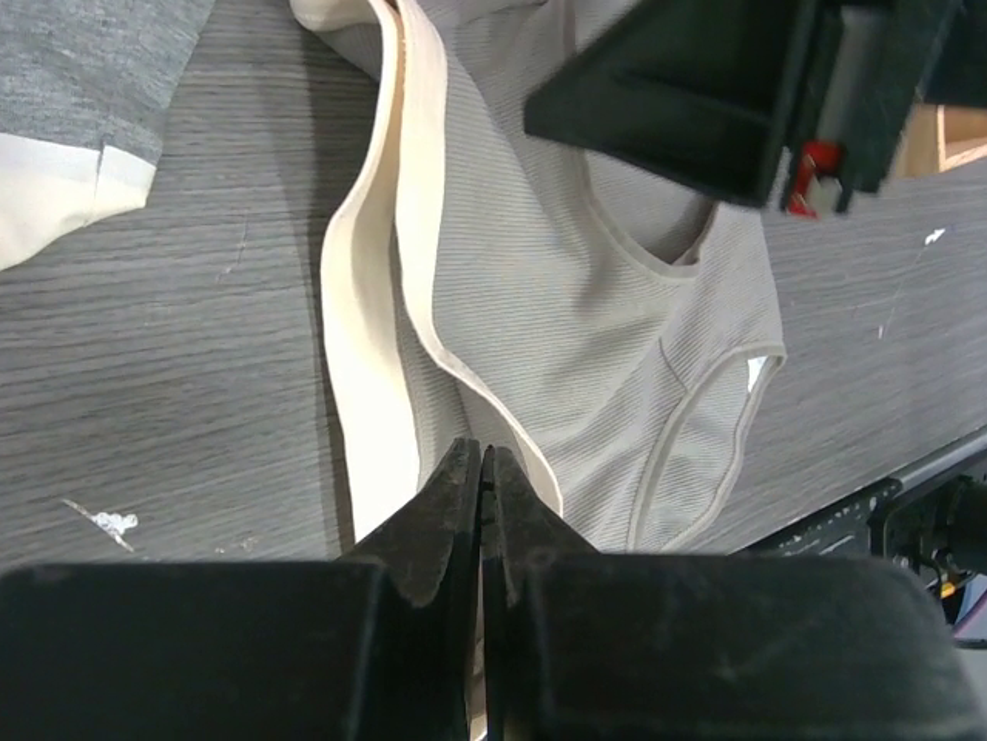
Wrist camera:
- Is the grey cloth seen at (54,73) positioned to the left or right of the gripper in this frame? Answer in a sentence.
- Relative to my fingers, the grey cloth seen at (54,73) is on my left.
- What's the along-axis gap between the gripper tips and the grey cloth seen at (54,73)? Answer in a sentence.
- In the gripper's forward direction, the gap from the tips to the grey cloth seen at (54,73) measures 3.0 in.
